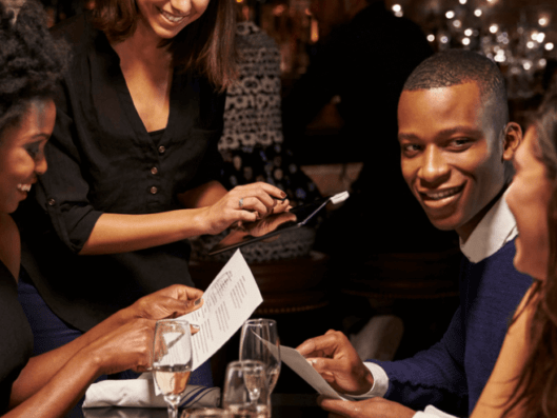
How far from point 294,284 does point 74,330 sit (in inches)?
49.4

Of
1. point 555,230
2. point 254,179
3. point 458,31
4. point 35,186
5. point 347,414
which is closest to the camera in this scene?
point 555,230

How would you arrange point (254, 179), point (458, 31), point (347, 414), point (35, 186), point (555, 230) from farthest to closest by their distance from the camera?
point (458, 31), point (254, 179), point (35, 186), point (347, 414), point (555, 230)

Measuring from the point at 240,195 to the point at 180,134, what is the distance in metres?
0.25

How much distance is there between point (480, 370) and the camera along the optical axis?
1.73m

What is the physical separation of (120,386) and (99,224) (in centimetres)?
44

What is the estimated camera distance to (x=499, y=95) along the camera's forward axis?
1.88m

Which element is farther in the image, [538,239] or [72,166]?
[72,166]

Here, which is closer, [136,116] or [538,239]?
[538,239]

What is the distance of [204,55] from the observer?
7.64 ft

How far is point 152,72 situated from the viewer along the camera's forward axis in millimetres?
2313

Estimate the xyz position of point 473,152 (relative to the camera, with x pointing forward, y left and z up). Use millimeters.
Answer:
(1825, -365, 107)

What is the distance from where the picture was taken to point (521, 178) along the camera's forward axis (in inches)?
48.7

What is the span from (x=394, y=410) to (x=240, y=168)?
164 centimetres

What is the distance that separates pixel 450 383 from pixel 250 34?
1581 millimetres

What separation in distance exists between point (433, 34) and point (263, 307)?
15.1 ft

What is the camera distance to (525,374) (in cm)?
134

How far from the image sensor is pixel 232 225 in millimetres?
2252

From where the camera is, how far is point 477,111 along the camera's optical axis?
1.82 meters

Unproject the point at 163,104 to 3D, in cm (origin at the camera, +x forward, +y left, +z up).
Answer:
(232, 28, 25)

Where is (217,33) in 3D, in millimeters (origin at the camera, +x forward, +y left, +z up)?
(2335, 148, 425)

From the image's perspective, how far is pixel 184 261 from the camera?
7.88ft

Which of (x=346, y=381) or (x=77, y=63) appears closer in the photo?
(x=346, y=381)
